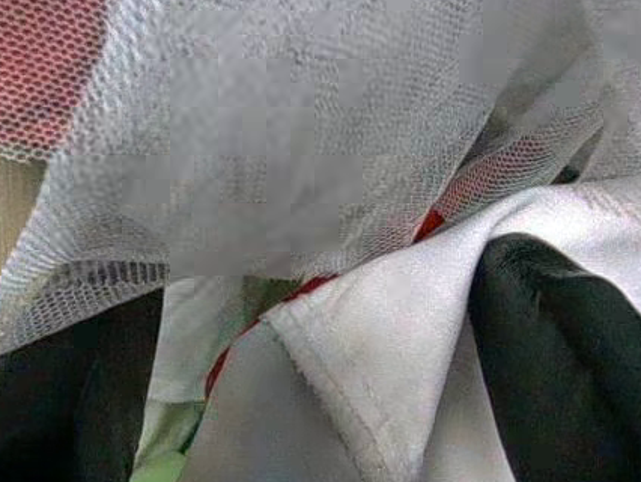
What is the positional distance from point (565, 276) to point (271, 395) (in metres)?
0.053

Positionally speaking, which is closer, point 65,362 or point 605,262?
point 65,362

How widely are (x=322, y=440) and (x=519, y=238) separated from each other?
0.046 m

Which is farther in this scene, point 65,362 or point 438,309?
point 438,309

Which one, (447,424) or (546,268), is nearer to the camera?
(546,268)

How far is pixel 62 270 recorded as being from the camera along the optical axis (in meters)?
0.065

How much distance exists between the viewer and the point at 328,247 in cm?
10.5

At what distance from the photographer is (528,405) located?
83mm

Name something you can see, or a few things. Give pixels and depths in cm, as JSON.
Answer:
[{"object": "white cloth", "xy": [387, 410], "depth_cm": 10.2}]

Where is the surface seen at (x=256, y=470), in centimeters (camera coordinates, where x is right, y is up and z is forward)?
(-1.1, -3.8, 10.0)

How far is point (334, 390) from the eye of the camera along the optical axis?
106 millimetres

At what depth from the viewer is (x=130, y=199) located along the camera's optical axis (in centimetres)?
6.4

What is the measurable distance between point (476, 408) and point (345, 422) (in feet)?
0.074

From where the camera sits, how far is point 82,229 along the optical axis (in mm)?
65

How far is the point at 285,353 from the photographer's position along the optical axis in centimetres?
11.1

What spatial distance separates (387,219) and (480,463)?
4.4 centimetres

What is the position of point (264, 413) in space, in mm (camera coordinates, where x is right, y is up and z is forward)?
(-10, -30, 106)

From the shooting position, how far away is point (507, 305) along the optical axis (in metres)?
0.088
